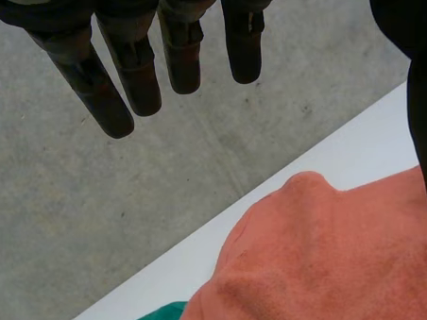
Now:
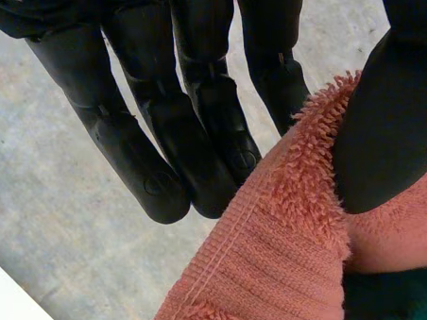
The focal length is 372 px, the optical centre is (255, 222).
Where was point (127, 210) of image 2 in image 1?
[2, 242]
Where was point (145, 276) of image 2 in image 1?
[21, 307]
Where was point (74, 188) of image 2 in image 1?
out of view
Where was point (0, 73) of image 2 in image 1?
out of view
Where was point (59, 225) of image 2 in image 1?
out of view
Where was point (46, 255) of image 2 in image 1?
out of view
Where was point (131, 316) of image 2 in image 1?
out of view
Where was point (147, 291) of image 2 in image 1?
out of view
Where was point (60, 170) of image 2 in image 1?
out of view
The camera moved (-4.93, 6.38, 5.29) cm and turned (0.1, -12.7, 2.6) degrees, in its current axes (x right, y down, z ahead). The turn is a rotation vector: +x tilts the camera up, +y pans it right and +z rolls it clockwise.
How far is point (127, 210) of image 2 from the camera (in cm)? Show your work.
In image 1: (2, 242)
Lens distortion: small
Corrected for the turn = (2, 242) rotated by (-0.1, 12.7, -2.6) degrees = (109, 249)
Disparity in y = 249 - 210 = 39 px
Pixels from centre = 249 - 222 = 27 px
Depth = (focal length * move down - pixels from centre * move ahead) / disparity = (372 * 6.38 - 27 * 5.29) / 39 = (2373.36 - 142.83) / 39 = 2230.53 / 39 = 57.2 cm
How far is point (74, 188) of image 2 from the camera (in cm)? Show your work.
In image 1: out of view, so can't triangulate
Estimated depth: about 54.9 cm
